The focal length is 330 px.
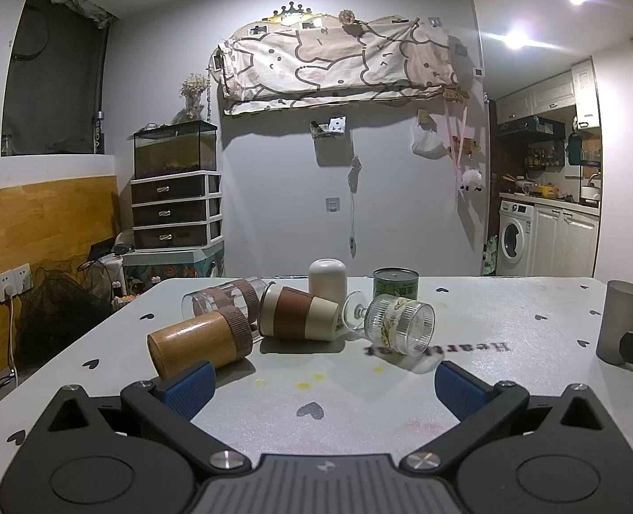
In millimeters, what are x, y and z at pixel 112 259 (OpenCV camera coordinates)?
(-810, -8, 1149)

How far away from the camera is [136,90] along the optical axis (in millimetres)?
1261

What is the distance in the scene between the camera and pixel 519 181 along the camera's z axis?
2859 millimetres

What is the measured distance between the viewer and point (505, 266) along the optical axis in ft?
9.460

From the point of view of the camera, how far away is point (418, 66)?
1144 millimetres

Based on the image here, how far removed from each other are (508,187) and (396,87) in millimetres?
2536

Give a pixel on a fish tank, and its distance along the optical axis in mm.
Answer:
(174, 153), 1161 mm

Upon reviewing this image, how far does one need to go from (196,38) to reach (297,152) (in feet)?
2.448

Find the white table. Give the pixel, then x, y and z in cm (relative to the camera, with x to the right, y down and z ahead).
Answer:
[481, 317], at (29.2, 10.3, 53.2)

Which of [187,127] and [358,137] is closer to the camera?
[187,127]

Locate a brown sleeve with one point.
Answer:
(223, 299)

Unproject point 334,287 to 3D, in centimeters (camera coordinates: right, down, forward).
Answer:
(2.7, 4.5, 50.2)

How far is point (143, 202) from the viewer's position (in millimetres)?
1154

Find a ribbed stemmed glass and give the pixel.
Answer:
[396,324]

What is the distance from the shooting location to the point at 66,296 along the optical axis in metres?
0.788

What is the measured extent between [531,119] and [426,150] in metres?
2.057

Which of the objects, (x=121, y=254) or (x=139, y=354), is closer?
(x=139, y=354)

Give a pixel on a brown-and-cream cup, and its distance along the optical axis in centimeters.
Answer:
[297, 312], 45.1 centimeters

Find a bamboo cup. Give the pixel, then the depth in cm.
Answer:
(199, 343), 36.1 cm

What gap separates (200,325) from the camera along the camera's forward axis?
14.86 inches

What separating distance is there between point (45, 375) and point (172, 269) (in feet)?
2.603

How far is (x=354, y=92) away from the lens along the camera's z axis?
119.5cm

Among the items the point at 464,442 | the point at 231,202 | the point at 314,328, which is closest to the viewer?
the point at 464,442
